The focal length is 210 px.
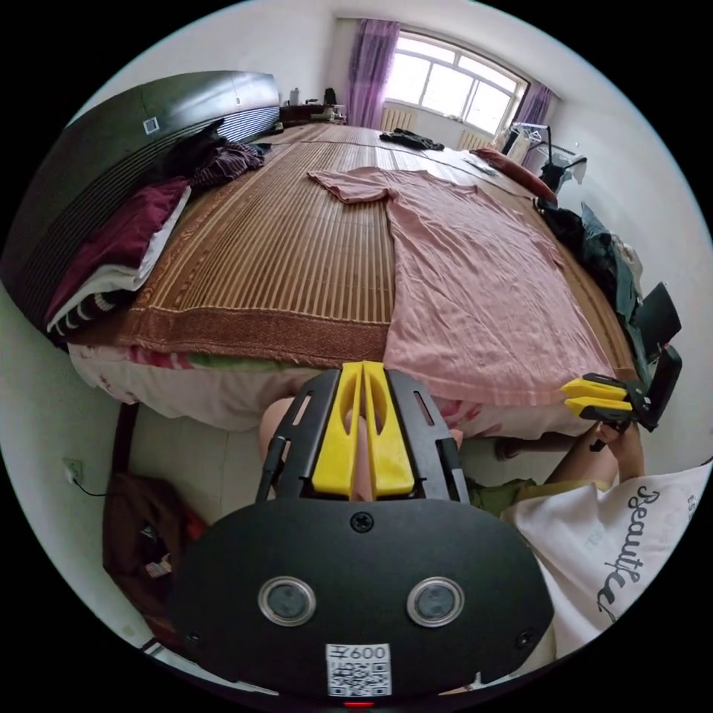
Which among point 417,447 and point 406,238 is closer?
point 417,447

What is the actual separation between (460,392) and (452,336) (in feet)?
0.376

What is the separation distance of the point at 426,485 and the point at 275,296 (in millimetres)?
406

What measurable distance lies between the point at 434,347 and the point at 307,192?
673mm

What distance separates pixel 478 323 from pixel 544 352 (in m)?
0.244

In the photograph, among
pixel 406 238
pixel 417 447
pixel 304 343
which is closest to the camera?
pixel 417 447

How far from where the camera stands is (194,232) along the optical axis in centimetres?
44.5

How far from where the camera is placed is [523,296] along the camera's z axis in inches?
19.93

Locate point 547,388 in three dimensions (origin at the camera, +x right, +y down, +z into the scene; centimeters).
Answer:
(47.9, 6.0, 40.8)

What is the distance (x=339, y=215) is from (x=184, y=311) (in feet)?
1.622

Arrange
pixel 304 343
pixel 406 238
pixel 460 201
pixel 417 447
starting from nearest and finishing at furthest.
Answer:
1. pixel 417 447
2. pixel 304 343
3. pixel 406 238
4. pixel 460 201

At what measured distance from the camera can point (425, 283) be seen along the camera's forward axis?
445mm

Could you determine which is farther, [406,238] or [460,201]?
[460,201]

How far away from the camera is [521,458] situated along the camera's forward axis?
1.108 metres

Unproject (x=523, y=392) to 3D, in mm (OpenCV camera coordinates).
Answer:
(374, 64, 393)

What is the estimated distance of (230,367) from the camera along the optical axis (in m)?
0.335

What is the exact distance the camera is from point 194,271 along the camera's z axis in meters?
0.393

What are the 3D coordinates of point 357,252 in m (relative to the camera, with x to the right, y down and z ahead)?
(-0.008, -0.277, 0.475)

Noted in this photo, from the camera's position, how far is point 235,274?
395mm

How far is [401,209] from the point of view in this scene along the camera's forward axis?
0.557 meters

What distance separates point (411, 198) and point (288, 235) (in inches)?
19.09

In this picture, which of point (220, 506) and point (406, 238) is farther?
point (220, 506)

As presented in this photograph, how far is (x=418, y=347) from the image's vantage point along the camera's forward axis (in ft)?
1.223
